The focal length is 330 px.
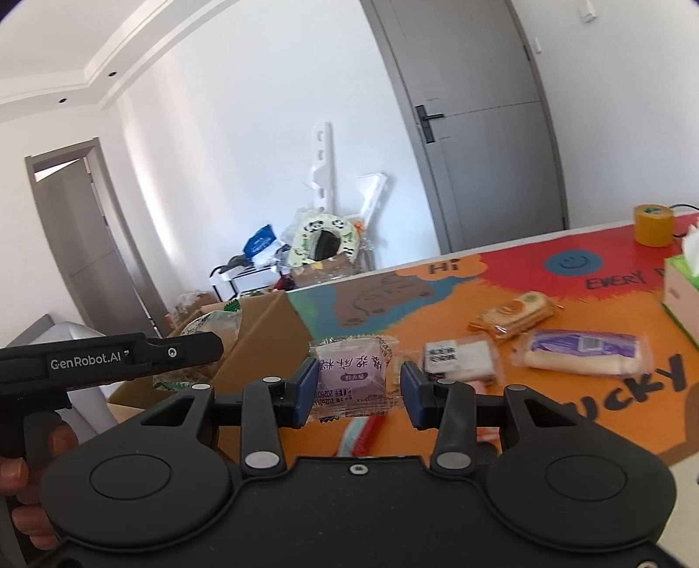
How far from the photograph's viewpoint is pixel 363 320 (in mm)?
466

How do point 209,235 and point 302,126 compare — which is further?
point 209,235

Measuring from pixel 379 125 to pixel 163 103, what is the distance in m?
1.697

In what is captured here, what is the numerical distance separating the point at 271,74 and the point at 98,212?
1.894 m

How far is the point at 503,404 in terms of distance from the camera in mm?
85

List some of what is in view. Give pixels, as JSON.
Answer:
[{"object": "pink-labelled clear pastry packet", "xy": [351, 374]}]

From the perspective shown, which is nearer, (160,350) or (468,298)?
(160,350)

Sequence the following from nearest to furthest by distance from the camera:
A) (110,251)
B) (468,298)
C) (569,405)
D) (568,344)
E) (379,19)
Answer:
(569,405) < (568,344) < (468,298) < (379,19) < (110,251)

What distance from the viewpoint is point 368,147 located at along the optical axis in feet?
5.899

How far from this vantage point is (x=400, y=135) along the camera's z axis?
173.1cm

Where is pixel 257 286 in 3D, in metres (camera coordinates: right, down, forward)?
(-0.726, -0.019, 2.270)

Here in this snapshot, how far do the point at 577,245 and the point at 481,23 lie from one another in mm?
1718

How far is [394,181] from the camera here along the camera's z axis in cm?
186.2

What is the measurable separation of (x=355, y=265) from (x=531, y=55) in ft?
5.414

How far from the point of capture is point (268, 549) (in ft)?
0.115

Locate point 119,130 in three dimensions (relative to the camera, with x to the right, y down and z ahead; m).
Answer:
(-2.114, -1.402, 2.055)

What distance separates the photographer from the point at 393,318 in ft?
1.457

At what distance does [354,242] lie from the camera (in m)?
1.761
